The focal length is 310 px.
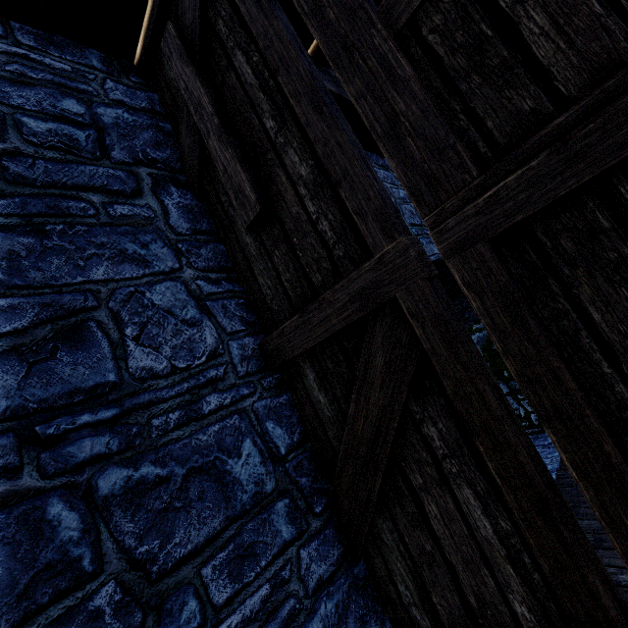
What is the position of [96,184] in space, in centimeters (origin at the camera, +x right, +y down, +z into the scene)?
(-144, -85, 208)

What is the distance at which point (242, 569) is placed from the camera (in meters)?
1.63

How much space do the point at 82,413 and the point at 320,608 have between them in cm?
168

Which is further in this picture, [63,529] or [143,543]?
[143,543]

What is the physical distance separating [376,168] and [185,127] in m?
3.88

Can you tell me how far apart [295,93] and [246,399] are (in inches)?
71.8

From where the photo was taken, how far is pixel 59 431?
1.43 meters

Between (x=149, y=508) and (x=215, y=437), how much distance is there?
45 centimetres

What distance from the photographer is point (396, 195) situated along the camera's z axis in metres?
5.58

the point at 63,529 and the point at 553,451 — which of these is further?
the point at 553,451

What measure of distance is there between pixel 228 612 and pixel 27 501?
3.41 feet

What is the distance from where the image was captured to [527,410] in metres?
5.95

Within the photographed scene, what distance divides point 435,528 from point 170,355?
1767 mm

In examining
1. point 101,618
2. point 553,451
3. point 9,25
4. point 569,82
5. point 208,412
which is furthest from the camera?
point 553,451

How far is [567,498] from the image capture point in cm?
404

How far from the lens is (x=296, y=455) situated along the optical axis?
6.94 ft

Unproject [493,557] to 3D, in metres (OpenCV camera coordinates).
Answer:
(0.85, 1.16, 1.49)

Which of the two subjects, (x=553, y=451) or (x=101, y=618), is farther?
(x=553, y=451)

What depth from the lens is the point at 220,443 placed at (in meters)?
1.84

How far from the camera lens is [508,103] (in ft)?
3.69

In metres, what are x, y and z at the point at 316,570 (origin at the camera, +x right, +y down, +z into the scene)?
(0.01, 1.52, 1.86)

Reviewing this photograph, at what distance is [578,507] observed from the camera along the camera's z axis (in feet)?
12.5

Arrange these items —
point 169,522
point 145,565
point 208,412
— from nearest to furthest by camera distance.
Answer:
point 145,565, point 169,522, point 208,412
